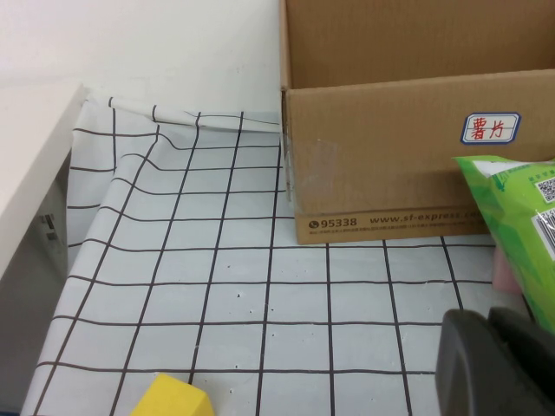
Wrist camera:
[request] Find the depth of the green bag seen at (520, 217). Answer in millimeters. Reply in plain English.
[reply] The green bag seen at (520, 217) is at a depth of 322 mm.
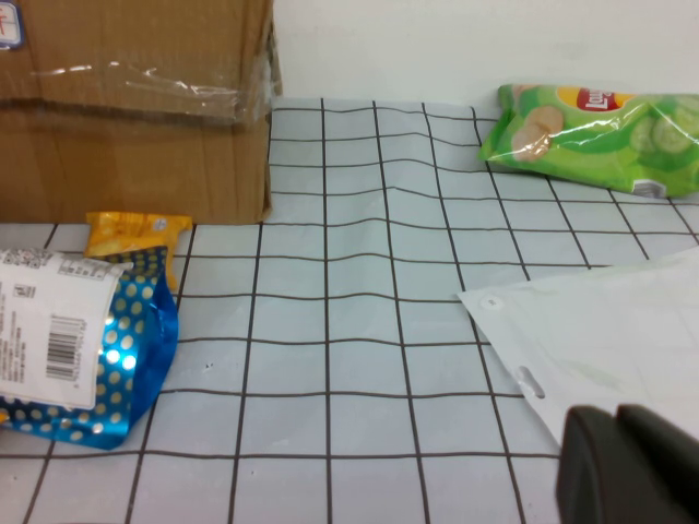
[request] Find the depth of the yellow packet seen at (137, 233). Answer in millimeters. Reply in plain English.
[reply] The yellow packet seen at (137, 233) is at a depth of 448 mm.
